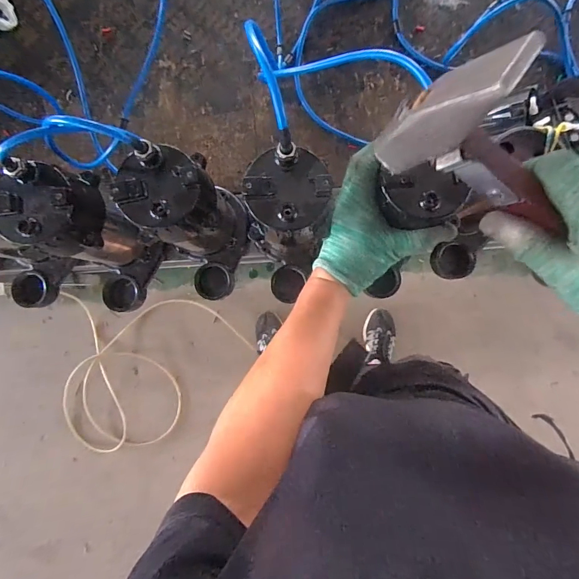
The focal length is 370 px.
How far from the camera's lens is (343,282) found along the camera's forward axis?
39.0 cm

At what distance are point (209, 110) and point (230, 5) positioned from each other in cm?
19.2

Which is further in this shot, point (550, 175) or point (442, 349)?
point (442, 349)

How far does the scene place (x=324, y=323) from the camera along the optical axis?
0.385 metres

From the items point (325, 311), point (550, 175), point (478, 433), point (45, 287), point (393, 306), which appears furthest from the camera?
point (393, 306)

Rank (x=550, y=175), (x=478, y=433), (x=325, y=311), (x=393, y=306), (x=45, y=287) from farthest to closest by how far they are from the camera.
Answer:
(x=393, y=306) > (x=45, y=287) > (x=325, y=311) > (x=478, y=433) > (x=550, y=175)

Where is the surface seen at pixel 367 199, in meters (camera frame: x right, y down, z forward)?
(0.077, -0.091, 0.369)

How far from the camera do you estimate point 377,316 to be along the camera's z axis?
53.46 inches

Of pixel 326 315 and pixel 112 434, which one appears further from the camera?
pixel 112 434

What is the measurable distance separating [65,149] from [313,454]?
1.915 feet

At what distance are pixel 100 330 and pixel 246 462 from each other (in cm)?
131.0

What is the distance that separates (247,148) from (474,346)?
122.7 centimetres

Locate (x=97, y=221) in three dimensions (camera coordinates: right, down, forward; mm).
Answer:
(-218, -79, 413)

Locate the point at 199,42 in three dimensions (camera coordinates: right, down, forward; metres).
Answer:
(-0.152, -0.419, 0.596)

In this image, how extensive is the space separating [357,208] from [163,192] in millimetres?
194

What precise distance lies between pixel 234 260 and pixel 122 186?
0.240m

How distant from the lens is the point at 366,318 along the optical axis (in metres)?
1.448

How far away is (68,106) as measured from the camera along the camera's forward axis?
23.80 inches

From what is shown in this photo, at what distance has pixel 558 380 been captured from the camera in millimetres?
1415

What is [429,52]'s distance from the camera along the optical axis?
58.7 cm

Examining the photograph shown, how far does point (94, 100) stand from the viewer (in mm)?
598

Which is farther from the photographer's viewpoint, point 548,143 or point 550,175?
point 548,143

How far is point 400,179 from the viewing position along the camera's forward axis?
1.123 ft
